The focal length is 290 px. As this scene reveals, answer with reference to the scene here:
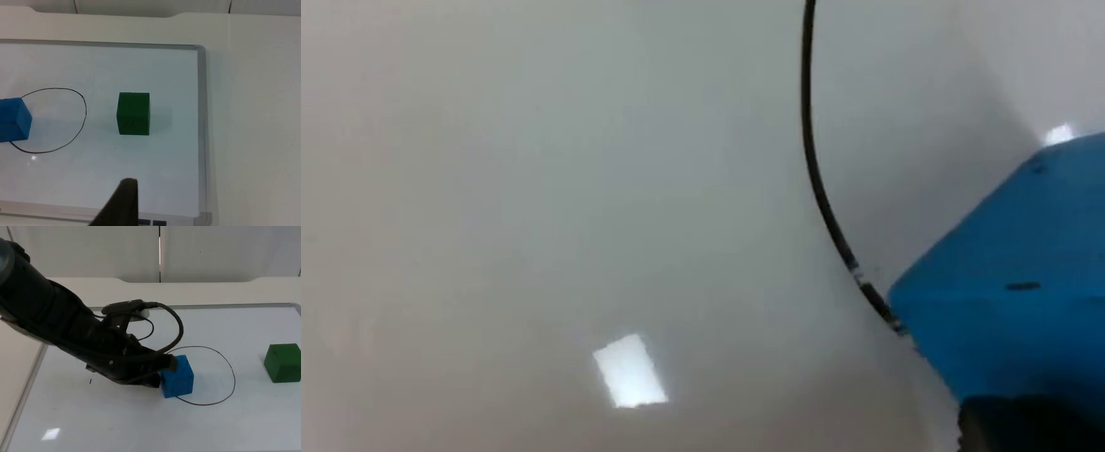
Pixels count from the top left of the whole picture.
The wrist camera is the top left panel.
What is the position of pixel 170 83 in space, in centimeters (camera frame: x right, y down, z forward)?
(3.9, -7.0, 54.1)

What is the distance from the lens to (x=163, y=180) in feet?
1.358

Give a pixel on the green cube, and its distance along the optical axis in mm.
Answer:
(134, 113), 429 mm

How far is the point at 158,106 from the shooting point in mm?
506

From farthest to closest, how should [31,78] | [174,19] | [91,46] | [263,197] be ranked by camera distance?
[174,19] → [91,46] → [31,78] → [263,197]

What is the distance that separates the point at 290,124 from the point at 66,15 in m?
0.567

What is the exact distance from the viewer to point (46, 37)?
66.0cm

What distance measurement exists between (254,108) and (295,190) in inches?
6.07

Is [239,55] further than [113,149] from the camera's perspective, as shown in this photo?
Yes

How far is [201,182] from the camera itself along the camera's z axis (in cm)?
41.1

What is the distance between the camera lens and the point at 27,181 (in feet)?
1.389

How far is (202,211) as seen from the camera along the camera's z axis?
384mm

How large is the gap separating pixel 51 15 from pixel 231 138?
54.0 cm

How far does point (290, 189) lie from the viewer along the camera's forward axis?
1.317 feet

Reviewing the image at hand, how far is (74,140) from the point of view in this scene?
1.532ft

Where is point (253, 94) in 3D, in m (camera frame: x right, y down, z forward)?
(0.186, -0.047, 0.519)

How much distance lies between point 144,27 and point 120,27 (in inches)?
2.22

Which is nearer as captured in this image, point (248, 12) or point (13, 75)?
point (13, 75)
